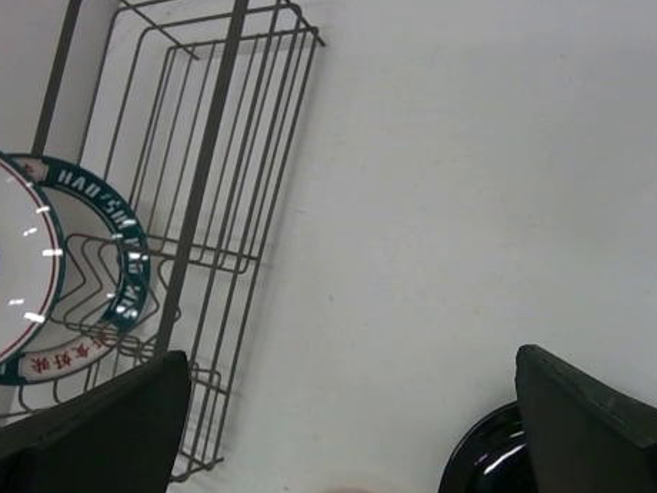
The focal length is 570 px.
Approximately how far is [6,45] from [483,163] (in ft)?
1.988

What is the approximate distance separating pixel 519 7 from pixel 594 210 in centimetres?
15.2

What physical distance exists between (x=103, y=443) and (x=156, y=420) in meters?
0.025

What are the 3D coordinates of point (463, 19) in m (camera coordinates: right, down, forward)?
(0.095, -0.159, 0.402)

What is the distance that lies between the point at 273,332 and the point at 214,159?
188 mm

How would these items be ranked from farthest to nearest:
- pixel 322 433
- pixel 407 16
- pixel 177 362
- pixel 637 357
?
1. pixel 407 16
2. pixel 322 433
3. pixel 637 357
4. pixel 177 362

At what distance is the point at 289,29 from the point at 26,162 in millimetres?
247

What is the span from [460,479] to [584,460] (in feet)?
0.794

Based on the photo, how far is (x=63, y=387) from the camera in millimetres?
637

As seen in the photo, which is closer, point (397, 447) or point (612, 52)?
point (612, 52)

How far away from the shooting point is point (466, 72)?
0.390 m

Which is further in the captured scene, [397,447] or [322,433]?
[322,433]

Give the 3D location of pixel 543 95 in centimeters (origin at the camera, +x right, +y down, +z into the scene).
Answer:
(13.5, -9.5, 35.0)

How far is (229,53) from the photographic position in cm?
39.0

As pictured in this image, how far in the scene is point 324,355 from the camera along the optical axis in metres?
0.417

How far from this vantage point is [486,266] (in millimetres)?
350

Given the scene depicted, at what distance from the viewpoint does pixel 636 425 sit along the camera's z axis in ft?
0.278

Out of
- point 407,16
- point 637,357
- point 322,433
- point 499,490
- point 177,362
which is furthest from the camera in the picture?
point 407,16

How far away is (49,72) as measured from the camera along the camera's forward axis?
736 mm

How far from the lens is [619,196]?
1.009 feet

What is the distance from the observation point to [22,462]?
81 mm

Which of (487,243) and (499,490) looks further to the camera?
(487,243)

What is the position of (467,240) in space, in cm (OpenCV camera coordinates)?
(9.0, -0.4, 36.2)
